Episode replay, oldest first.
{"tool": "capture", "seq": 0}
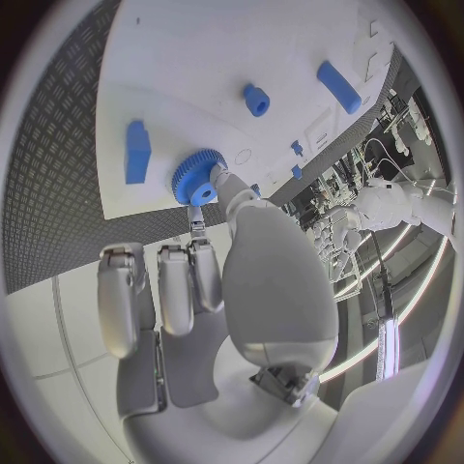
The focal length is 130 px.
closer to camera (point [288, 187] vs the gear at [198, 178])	the gear at [198, 178]
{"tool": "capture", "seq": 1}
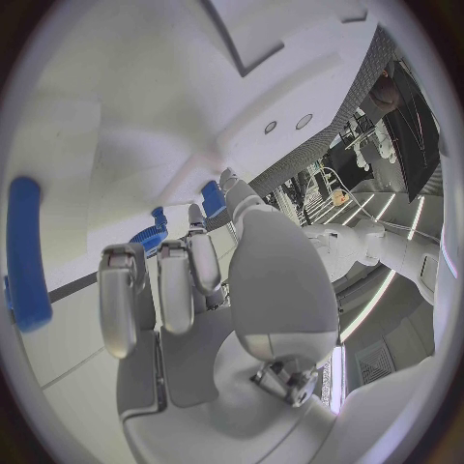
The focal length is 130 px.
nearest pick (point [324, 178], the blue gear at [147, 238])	the blue gear at [147, 238]
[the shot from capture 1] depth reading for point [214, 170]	12.1 centimeters
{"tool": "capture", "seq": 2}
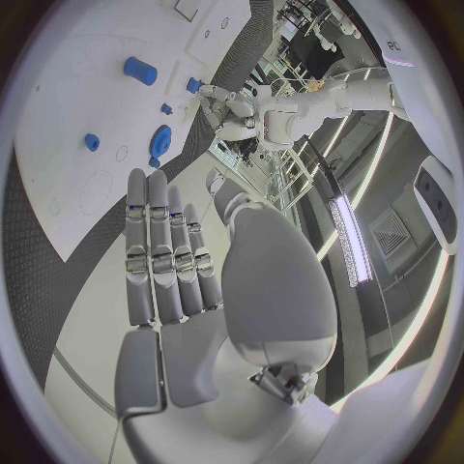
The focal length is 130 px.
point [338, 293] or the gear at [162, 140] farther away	point [338, 293]
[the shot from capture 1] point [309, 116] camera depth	9.9 centimeters
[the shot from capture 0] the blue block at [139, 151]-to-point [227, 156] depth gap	8.4 centimeters
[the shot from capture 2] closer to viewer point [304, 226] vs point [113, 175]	point [113, 175]
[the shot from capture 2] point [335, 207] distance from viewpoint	54.0 centimeters
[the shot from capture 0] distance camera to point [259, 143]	14.4 centimeters
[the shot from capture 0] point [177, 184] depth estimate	11.3 centimeters
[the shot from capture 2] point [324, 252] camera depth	138.7 centimeters
